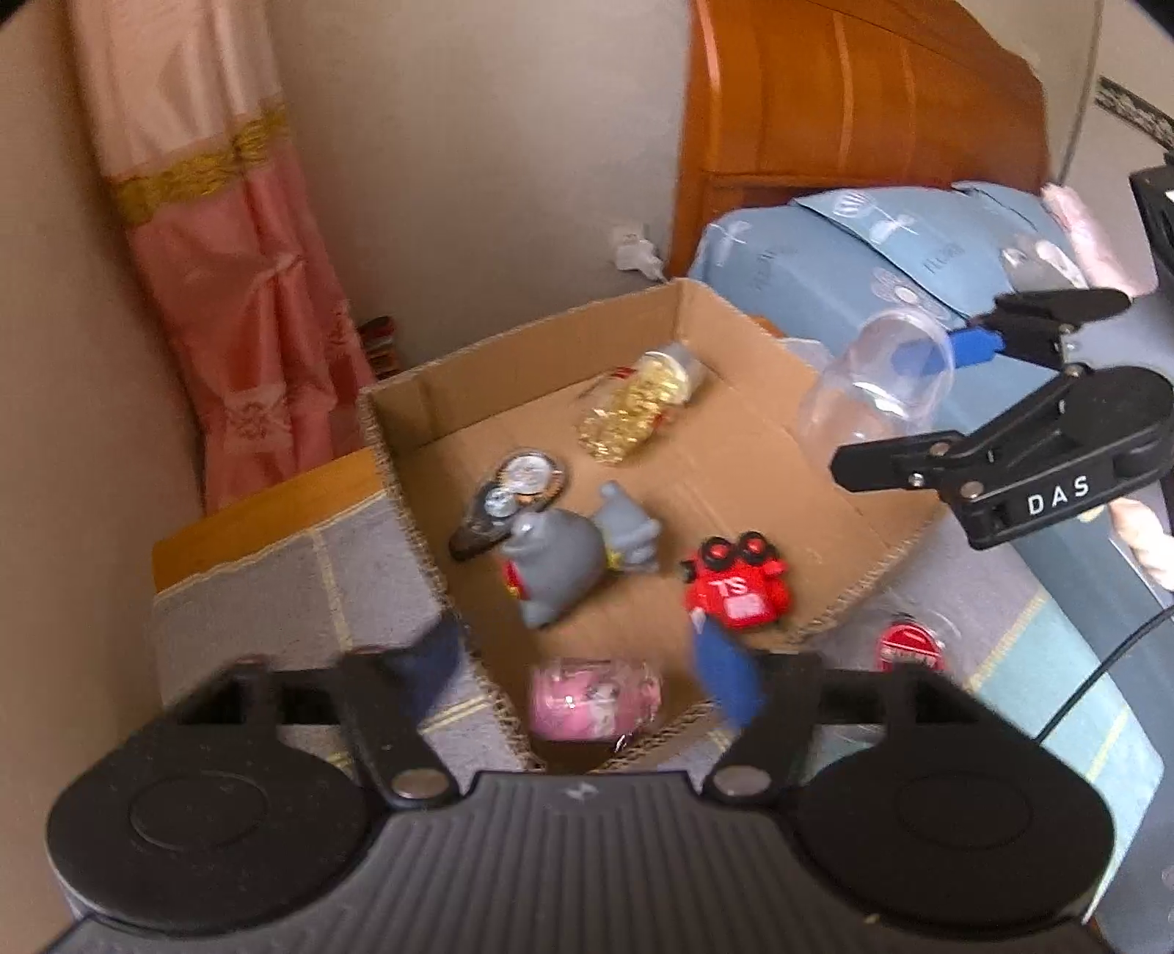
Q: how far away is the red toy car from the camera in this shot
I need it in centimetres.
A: 25.3 cm.
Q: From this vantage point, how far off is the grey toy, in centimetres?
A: 24.1 cm.
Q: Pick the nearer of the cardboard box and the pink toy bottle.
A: The pink toy bottle.
